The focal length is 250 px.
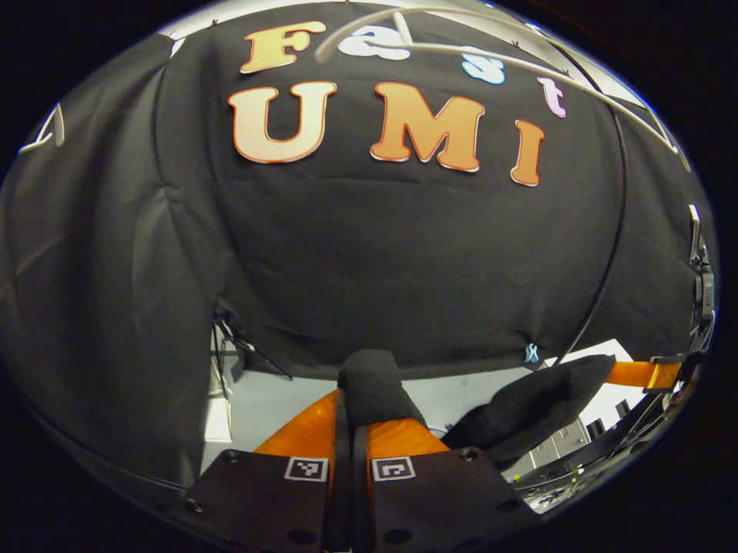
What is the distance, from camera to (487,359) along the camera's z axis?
1.096 m

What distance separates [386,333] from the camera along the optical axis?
1.014 metres

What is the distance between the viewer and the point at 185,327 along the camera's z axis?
0.687 meters

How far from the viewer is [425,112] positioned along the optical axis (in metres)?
0.561

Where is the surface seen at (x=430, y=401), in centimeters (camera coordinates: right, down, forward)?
(30.7, 67.9, 102.0)

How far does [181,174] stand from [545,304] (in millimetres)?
1500

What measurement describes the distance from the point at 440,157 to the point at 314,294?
0.685 metres

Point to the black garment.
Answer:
(528, 407)

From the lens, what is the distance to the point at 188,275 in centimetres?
70.6

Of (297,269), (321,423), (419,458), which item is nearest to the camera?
(419,458)

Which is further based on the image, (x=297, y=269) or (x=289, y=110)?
(x=297, y=269)

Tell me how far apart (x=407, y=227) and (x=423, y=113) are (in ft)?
1.394

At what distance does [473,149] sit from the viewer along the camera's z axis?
61.1 cm

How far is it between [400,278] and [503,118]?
0.745 metres

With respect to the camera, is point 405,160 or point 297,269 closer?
point 405,160

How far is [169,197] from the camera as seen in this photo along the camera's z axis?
1.861 feet

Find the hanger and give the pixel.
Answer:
(497, 54)

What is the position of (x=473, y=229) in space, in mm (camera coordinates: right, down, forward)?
(347, -177, 750)

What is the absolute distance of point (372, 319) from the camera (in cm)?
97.1
